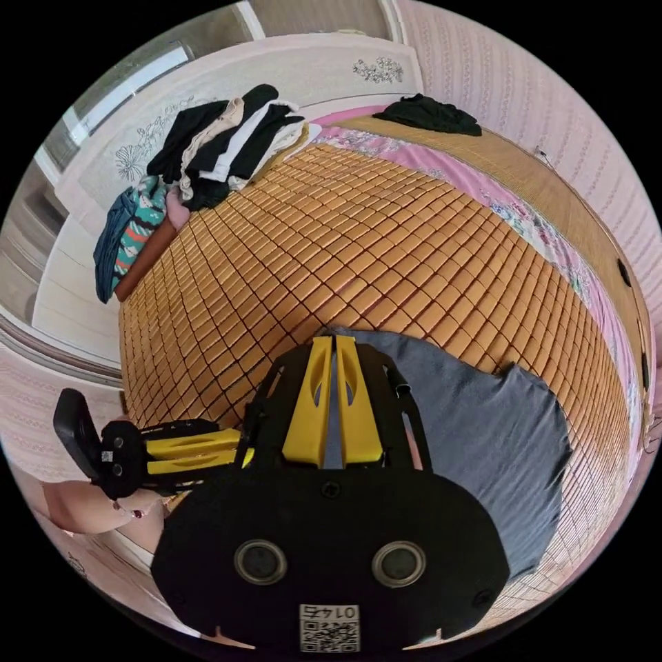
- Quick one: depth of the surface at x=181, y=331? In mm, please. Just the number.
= 288
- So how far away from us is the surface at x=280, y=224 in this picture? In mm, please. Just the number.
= 323
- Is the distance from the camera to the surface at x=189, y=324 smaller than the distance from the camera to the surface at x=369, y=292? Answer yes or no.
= no
